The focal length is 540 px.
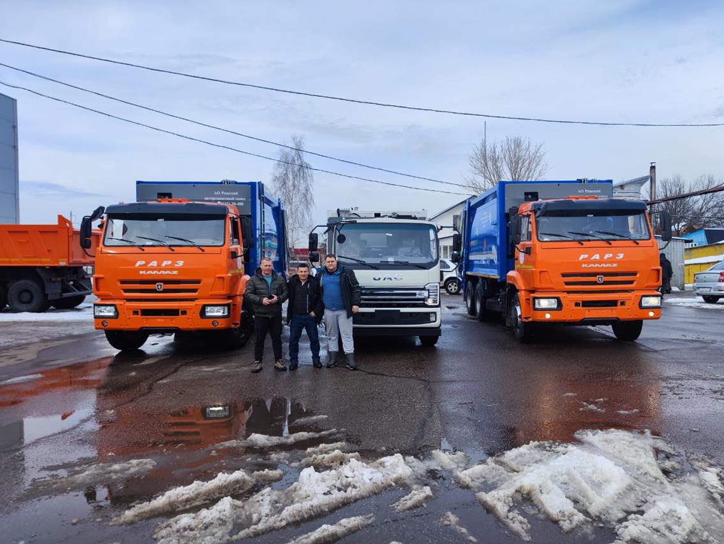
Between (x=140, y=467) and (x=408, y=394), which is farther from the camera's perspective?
(x=408, y=394)

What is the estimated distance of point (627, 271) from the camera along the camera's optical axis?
9.29 m

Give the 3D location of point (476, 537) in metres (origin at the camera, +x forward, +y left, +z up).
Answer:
(3.23, -0.69, -1.59)

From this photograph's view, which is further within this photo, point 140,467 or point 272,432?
point 272,432

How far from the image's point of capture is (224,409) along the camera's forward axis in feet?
20.1

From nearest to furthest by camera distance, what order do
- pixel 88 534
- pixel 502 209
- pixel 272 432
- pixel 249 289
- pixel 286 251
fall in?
pixel 88 534 < pixel 272 432 < pixel 249 289 < pixel 502 209 < pixel 286 251

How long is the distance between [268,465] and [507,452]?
2016 millimetres

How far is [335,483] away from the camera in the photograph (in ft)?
13.1

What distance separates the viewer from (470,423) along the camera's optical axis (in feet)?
18.0

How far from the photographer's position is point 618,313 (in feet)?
30.5

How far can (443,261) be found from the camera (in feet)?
86.9

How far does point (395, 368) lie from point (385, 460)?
4014 mm

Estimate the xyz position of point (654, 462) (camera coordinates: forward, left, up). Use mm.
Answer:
(4268, -2325, -1511)

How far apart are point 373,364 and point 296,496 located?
5054 millimetres

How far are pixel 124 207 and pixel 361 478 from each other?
23.4 ft

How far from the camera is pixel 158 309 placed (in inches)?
342

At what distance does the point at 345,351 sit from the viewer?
8.52 meters

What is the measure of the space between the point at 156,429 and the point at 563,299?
22.5 feet

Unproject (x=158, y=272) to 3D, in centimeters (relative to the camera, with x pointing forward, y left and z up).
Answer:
(866, 326, -2)

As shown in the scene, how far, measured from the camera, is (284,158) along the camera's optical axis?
40327mm

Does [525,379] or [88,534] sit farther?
[525,379]

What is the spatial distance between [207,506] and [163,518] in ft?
0.95

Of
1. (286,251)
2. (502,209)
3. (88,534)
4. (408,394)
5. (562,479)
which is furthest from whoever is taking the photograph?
(286,251)
